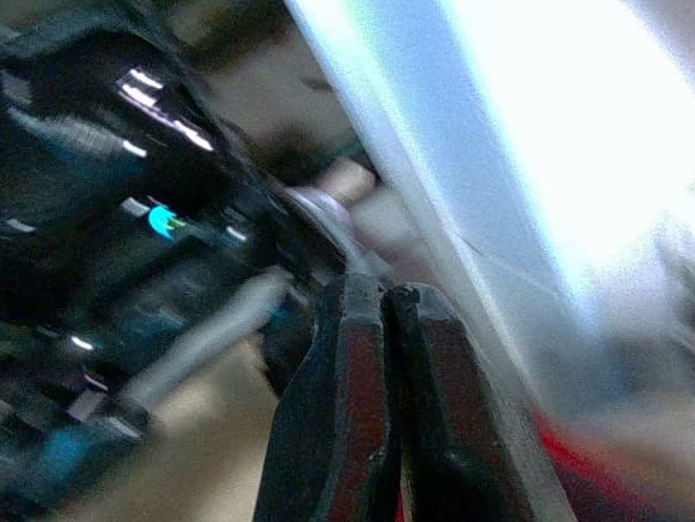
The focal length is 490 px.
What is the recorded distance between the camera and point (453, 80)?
234 millimetres

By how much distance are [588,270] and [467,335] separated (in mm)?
209

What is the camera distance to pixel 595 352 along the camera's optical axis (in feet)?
0.909

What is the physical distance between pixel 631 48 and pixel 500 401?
22.0cm

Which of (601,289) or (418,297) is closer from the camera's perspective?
(418,297)

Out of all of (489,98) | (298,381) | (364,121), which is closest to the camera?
(298,381)

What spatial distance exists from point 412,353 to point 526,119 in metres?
0.187

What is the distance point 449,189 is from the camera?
317mm

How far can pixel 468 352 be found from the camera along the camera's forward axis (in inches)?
2.82

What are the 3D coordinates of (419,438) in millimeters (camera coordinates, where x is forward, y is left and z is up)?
(63, -9, -23)

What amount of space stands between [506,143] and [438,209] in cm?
12.4

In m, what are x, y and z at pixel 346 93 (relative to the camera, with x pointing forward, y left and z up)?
(0.359, 0.001, 0.125)

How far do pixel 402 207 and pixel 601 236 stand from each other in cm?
15.8

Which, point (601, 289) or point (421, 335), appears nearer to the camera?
point (421, 335)

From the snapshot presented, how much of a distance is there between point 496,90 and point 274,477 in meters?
0.204

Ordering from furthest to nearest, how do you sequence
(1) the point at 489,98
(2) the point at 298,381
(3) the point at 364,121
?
1. (3) the point at 364,121
2. (1) the point at 489,98
3. (2) the point at 298,381

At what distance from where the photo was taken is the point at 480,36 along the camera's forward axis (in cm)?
21.0

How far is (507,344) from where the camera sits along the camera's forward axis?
1.310ft

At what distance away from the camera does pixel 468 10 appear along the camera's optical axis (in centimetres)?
20.6

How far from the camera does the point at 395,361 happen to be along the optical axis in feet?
0.246

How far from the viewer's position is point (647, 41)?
0.219 m

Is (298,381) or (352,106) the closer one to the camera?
(298,381)

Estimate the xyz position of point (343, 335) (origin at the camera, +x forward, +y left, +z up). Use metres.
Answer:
(0.070, 0.001, -0.011)
